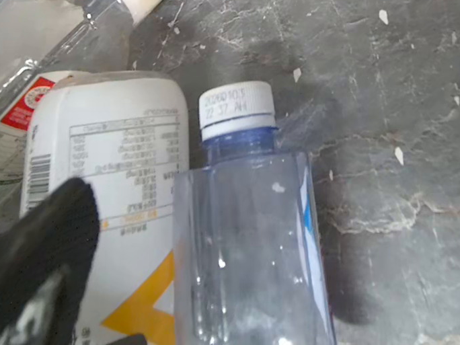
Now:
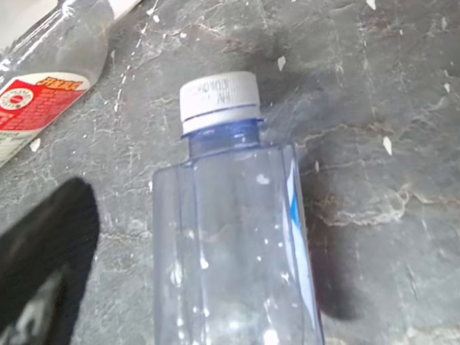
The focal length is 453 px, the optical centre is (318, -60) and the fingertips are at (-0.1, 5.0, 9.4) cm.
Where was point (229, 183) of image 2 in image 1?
[245, 189]
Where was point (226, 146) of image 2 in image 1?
[242, 152]
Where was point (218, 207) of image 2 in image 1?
[234, 212]
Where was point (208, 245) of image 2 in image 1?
[226, 248]
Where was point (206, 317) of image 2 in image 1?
[224, 314]
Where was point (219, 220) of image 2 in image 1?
[236, 225]
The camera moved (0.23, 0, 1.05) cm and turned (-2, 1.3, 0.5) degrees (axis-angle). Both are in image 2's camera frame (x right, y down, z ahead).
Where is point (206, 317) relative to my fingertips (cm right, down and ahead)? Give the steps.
Match in image 1: (224, 314)
Lens distortion: small
Corrected for the turn = (224, 314) rotated by (2, -1.3, -0.5) degrees = (219, 291)
Shift in y = 291 − 317 = -26 px
Pixels from centre = 291 − (-60) = 351 px
Depth = (focal length × move down − pixels from centre × move ahead) ÷ shift = (453 × 0 − 351 × 1.05) ÷ (-26) = (0 − 368.55) ÷ (-26) = -368.55 ÷ (-26) = 14.2 cm
Right of the camera ≈ -3.5 cm
Down from the camera ≈ 11.1 cm
From the fingertips = (right, down, depth) − fingertips = (-3.5, 11.1, 14.2) − (-0.1, 5.0, 9.4) = (-3.4, 6.1, 4.8) cm
If I closed now, would that point be between the fingertips? no
